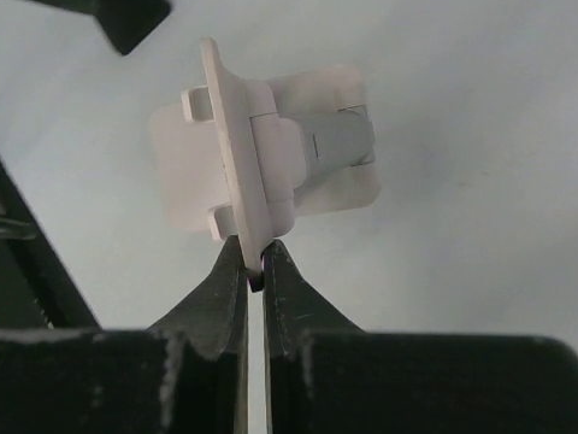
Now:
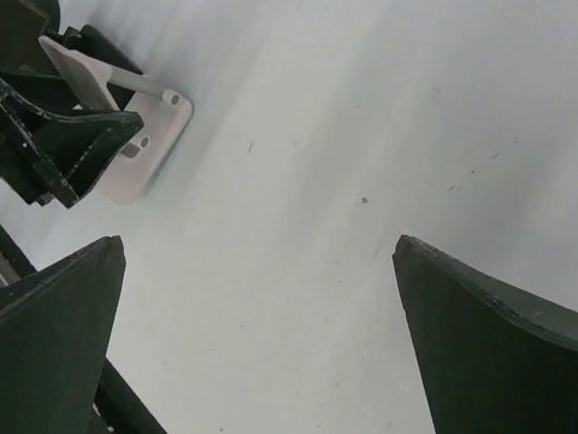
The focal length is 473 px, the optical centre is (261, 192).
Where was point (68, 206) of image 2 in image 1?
moved
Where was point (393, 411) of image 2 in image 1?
hidden
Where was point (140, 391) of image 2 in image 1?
[103, 320]
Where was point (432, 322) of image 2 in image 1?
on the gripper
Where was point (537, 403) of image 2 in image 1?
on the gripper
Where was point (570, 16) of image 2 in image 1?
out of view
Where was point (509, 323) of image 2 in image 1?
on the gripper
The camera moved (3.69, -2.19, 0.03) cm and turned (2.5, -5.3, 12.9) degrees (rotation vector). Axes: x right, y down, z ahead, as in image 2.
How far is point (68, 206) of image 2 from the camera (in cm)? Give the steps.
Match in image 1: it moved, so can't triangulate
Depth by eye ≈ 33.1 cm
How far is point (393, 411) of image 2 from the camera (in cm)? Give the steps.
Match in image 1: hidden, so can't triangulate
Depth by eye ≈ 29.7 cm
